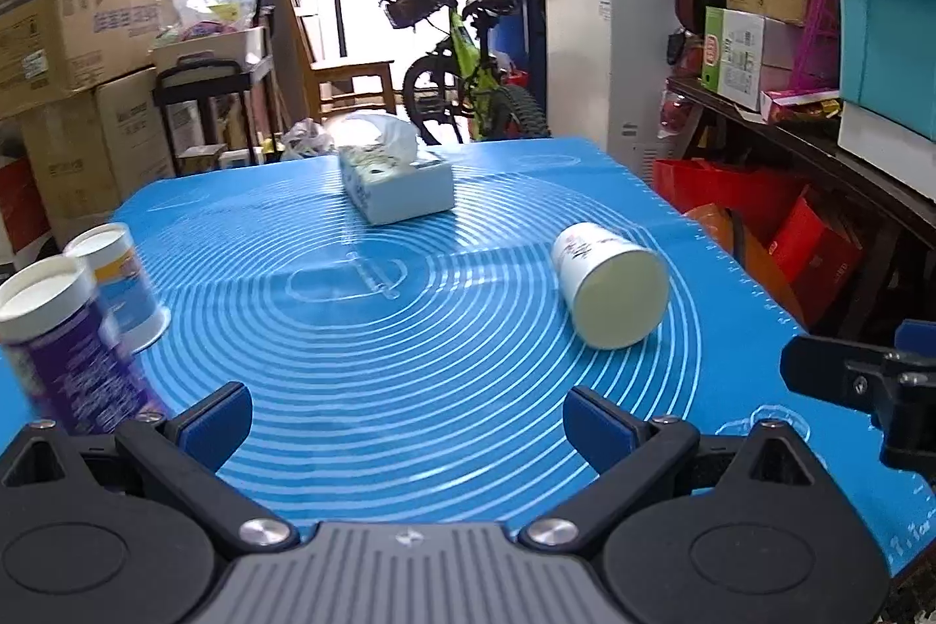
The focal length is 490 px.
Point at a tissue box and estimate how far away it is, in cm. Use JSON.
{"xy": [389, 190], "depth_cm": 45.0}
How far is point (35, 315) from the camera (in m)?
0.154
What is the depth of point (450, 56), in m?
1.442
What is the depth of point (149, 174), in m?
0.871
